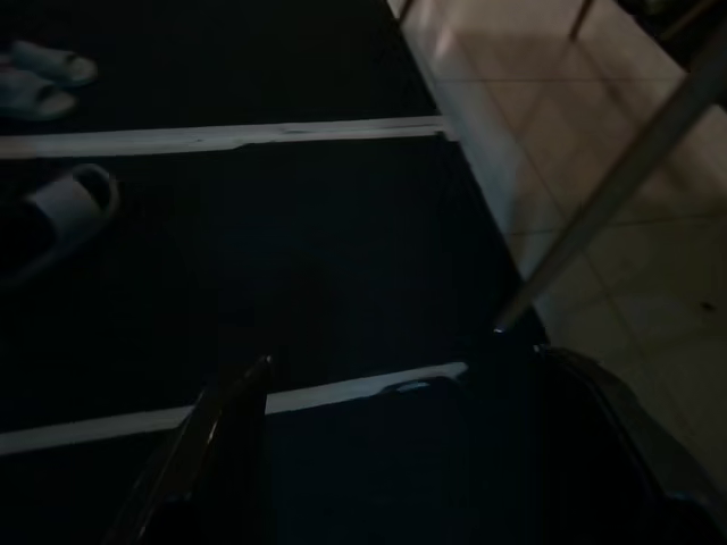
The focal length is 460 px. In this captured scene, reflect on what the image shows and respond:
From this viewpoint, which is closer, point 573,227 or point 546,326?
point 573,227

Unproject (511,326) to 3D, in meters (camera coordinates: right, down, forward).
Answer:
(0.282, 0.113, 0.878)

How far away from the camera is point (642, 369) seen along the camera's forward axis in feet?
2.993

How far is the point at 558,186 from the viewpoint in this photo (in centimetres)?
115.1

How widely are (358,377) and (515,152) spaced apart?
0.751 meters

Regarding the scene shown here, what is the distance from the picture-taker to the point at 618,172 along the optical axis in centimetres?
63.6

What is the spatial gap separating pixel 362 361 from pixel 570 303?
0.476 meters

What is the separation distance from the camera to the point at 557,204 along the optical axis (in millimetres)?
1112

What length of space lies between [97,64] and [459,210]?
3.129 feet

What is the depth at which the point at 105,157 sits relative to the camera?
38.45 inches

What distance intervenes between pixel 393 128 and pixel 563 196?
0.455m

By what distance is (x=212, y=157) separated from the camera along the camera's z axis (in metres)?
1.022

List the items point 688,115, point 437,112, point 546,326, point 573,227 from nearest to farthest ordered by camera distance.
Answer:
point 688,115 < point 573,227 < point 546,326 < point 437,112

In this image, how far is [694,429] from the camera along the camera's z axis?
86.2 centimetres

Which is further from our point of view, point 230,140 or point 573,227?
point 230,140

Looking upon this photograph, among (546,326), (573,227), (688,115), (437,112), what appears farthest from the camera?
(437,112)

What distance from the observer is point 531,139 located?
1.243m

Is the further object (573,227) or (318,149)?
(318,149)

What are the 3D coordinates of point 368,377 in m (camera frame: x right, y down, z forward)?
(0.008, 0.191, 0.795)

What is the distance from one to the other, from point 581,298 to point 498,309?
214 mm

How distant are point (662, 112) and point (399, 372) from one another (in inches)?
21.42

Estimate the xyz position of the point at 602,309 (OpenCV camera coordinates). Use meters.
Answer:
(0.509, 0.091, 0.980)

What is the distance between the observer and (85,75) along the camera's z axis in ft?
3.593
